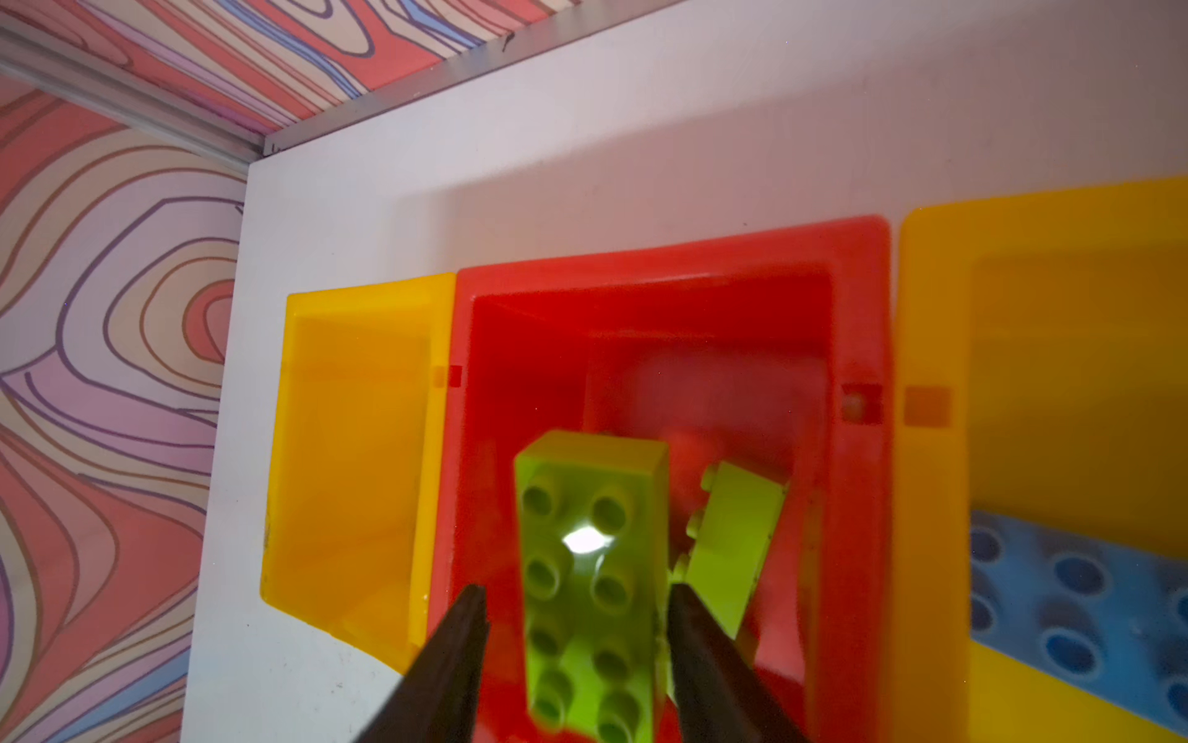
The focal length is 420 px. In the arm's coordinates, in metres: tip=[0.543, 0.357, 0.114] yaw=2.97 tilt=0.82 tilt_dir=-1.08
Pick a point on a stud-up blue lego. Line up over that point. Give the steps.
Stud-up blue lego: at (1045, 623)
Spot straight below the gripper: (684, 532)
Gap right in the image ≈ 0.092 m
Gap up in the image ≈ -0.004 m
Image right, in the arm's axes = (cos(yaw), sin(yaw)) = (cos(2.97), sin(2.97)) = (-0.985, 0.171)
Image up, in the arm's axes = (-sin(yaw), cos(yaw)) = (-0.171, -0.985)
Move = gap right × image right + gap up × image up = 0.092 × (-0.985, 0.171) + (-0.004) × (-0.171, -0.985) = (-0.090, 0.020) m
New position = tip + move = (0.543, 0.357) + (-0.090, 0.020) = (0.453, 0.377) m
Length of the move = √((-0.090)² + 0.020²) = 0.092 m
Lined up to begin with (within 0.02 m)? 0.092 ≥ 0.02, so no
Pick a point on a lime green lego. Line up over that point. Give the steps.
Lime green lego: at (732, 527)
Spot straight below the gripper: (684, 532)
Gap right in the image ≈ 0.025 m
Gap up in the image ≈ 0.008 m
Image right, in the arm's axes = (cos(yaw), sin(yaw)) = (cos(2.97), sin(2.97)) = (-0.985, 0.171)
Image up, in the arm's axes = (-sin(yaw), cos(yaw)) = (-0.171, -0.985)
Move = gap right × image right + gap up × image up = 0.025 × (-0.985, 0.171) + 0.008 × (-0.171, -0.985) = (-0.026, -0.004) m
New position = tip + move = (0.543, 0.357) + (-0.026, -0.004) = (0.517, 0.353) m
Length of the move = √((-0.026)² + (-0.004)²) = 0.026 m
Lined up to begin with (within 0.02 m)? 0.026 ≥ 0.02, so no
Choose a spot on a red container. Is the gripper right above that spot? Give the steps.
Red container: at (719, 347)
Spot straight below the gripper: (684, 532)
Gap right in the image ≈ 0.018 m
Gap up in the image ≈ 0.068 m
Image right, in the arm's axes = (cos(yaw), sin(yaw)) = (cos(2.97), sin(2.97)) = (-0.985, 0.171)
Image up, in the arm's axes = (-sin(yaw), cos(yaw)) = (-0.171, -0.985)
Move = gap right × image right + gap up × image up = 0.018 × (-0.985, 0.171) + 0.068 × (-0.171, -0.985) = (-0.029, -0.064) m
New position = tip + move = (0.543, 0.357) + (-0.029, -0.064) = (0.514, 0.293) m
Length of the move = √((-0.029)² + (-0.064)²) = 0.070 m
Lined up (within 0.02 m)? 0.070 ≥ 0.02, so no
